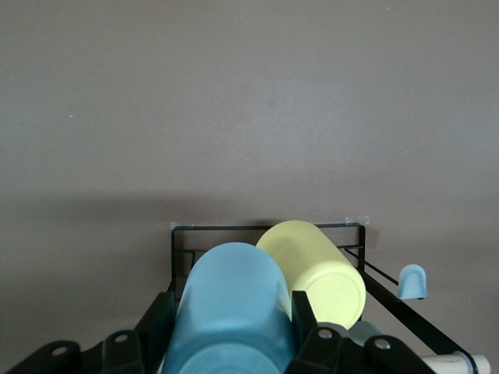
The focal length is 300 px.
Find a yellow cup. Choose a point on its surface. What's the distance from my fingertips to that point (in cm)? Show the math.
Where the fingertips would meet: at (233, 304), depth ~ 16.4 cm
Yellow cup: at (314, 266), depth ~ 20.3 cm
Forward = object depth - fingertip depth = 20.3 - 16.4 = 3.9 cm
Right of the fingertips ~ 5.2 cm
Down from the fingertips ~ -1.1 cm
Distance = sqrt(forward**2 + right**2 + down**2) = sqrt(3.9**2 + 5.2**2 + (-1.1)**2) = 6.6 cm
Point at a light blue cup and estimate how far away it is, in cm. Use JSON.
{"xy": [232, 329], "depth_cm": 11.9}
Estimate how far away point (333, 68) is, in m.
0.354
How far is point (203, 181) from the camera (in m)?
0.350
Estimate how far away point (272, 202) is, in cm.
36.2
